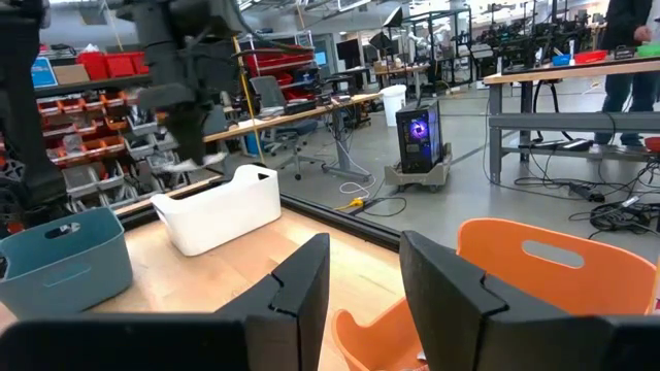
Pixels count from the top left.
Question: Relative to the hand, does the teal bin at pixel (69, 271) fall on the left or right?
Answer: Left

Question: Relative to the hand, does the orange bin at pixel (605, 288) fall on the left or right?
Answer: Right

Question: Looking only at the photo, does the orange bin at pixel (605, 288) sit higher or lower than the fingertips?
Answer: Lower

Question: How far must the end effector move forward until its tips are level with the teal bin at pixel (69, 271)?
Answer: 9.5 inches

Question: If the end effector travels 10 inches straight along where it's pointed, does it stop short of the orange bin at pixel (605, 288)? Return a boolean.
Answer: False

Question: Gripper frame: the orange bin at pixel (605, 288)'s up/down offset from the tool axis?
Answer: Down by 4.1 inches

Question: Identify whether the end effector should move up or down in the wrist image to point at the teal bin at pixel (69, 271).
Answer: Down

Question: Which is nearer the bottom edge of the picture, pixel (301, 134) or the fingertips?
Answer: The fingertips

